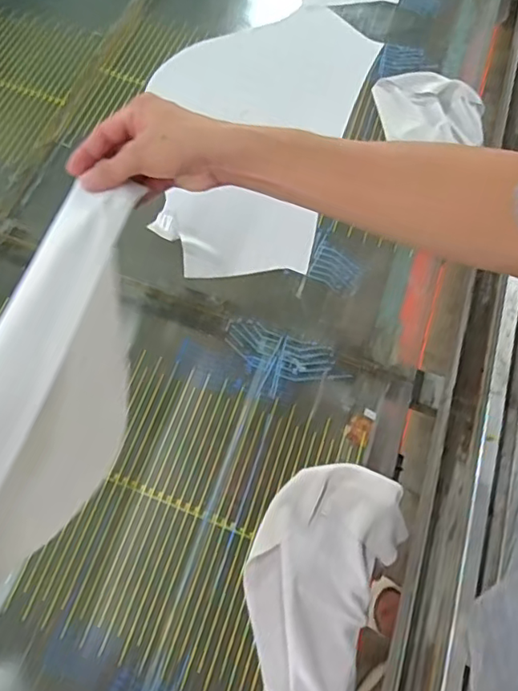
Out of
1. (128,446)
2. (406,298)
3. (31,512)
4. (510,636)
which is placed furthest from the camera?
(406,298)

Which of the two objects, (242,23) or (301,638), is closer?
(301,638)

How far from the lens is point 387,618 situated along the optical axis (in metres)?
1.235

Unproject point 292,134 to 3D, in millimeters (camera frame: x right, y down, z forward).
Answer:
(26, -160, 410)

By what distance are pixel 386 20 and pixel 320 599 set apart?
792 mm

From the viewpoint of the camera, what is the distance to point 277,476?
0.631 m

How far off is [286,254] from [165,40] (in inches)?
16.20

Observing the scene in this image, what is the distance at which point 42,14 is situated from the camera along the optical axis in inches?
31.75

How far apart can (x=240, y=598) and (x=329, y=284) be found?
0.348 metres

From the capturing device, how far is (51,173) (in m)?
0.721

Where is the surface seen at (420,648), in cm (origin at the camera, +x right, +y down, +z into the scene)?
(14.8, 27.5, 58.8)

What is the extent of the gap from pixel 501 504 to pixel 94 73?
0.750 meters

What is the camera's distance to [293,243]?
0.696 meters

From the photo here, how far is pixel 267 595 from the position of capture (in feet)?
1.915

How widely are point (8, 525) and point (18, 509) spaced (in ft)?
0.049

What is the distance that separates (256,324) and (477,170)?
0.332 m

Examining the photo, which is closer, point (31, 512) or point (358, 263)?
point (31, 512)

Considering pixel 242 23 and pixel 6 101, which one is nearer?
pixel 6 101

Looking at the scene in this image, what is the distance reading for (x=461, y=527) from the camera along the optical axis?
621 millimetres

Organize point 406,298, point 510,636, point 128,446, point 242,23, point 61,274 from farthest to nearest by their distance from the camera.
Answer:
point 242,23, point 406,298, point 128,446, point 61,274, point 510,636

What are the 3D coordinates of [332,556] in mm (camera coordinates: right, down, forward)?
(70, 199, 595)

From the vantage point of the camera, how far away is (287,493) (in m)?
0.608

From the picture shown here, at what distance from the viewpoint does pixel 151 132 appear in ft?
1.362
